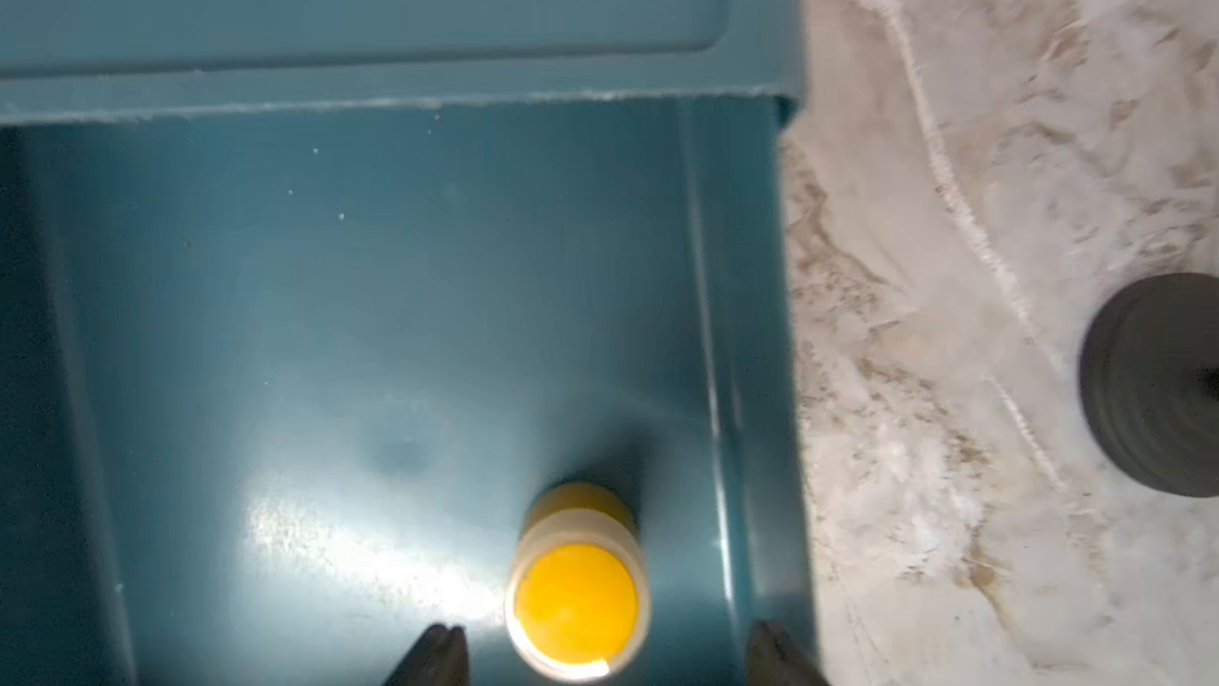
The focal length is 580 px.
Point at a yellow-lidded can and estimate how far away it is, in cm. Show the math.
Location: (577, 592)
Endpoints: (506, 592), (645, 573)
Size in the image = sqrt((645 - 506)^2 + (592 - 573)^2) = 140 px
Physical size ≈ 3.2 cm
Depth = focal length * physical size / size in the image = 580 * 3.2 / 140 = 13.3 cm
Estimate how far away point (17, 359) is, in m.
0.144
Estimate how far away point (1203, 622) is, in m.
0.313
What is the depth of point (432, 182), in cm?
15.8
